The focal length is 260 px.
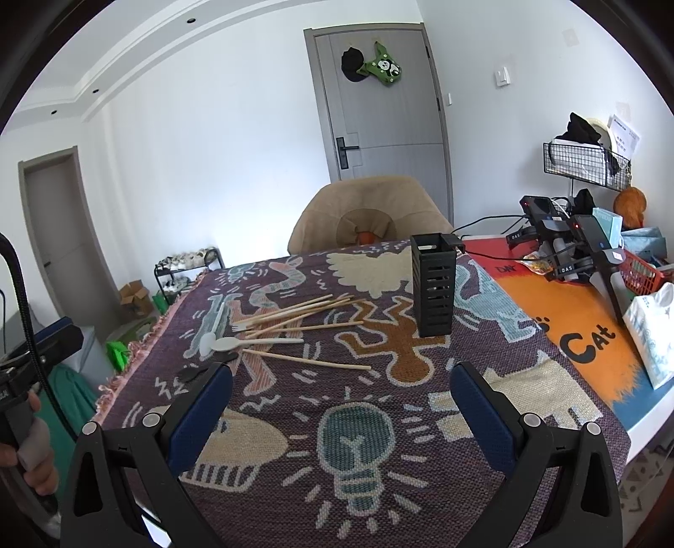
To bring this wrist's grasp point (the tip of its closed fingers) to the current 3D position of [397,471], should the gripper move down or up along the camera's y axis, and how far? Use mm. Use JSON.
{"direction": "down", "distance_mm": 122}

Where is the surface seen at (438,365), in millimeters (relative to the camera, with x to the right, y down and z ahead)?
(116, 89, 285)

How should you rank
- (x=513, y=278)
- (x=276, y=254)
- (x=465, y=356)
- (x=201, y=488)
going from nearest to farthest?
(x=201, y=488), (x=465, y=356), (x=513, y=278), (x=276, y=254)

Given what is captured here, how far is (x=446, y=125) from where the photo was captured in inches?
56.58

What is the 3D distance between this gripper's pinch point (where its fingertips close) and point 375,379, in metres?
0.18

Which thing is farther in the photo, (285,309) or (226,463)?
(285,309)

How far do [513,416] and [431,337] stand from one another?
27.8 cm

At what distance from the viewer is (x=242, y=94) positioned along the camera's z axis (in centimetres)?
135.3

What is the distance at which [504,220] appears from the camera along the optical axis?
3.456 feet

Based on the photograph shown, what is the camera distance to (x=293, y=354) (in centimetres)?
34.9

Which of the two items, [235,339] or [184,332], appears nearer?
[235,339]

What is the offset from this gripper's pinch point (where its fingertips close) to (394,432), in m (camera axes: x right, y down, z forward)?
(0.050, 0.100, 0.092)

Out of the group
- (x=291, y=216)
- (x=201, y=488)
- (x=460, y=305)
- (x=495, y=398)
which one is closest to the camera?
(x=495, y=398)

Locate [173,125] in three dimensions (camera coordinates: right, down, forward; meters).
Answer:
(-1.321, -1.293, 1.414)

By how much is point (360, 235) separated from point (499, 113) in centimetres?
89.7

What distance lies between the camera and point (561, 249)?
1.225 feet

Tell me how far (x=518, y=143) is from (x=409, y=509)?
1.21 metres

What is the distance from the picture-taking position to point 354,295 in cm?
46.0

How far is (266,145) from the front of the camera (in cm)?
156.1

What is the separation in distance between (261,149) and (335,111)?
1.904 feet

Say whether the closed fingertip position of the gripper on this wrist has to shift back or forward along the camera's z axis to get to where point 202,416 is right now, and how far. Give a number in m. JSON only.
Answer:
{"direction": "back", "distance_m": 0.053}

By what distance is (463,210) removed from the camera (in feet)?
5.13

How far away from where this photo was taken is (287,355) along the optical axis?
0.35m

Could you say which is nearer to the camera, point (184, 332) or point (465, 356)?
point (465, 356)

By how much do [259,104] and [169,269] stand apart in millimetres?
1440

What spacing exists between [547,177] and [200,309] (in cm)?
116.2

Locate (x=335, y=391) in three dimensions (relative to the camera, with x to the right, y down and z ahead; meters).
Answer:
(-0.007, 0.114, 0.279)
